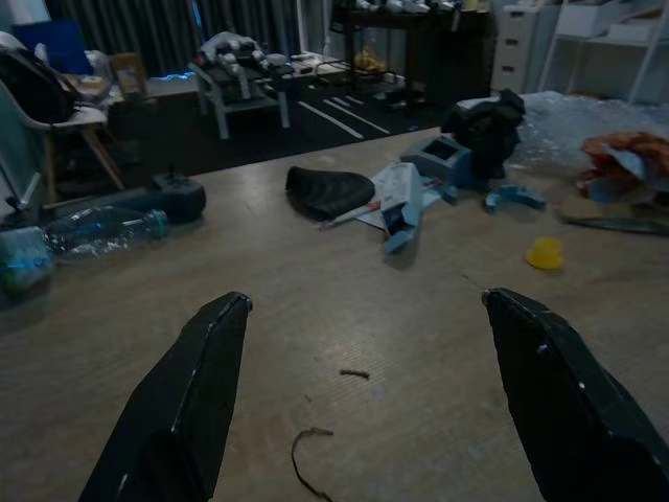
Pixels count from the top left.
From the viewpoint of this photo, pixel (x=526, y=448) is 86 mm away.
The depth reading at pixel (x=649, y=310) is 316 mm.
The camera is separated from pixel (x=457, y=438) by 238 mm.
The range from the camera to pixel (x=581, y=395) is 69 mm.
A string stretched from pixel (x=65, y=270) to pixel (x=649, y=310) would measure 494 mm.
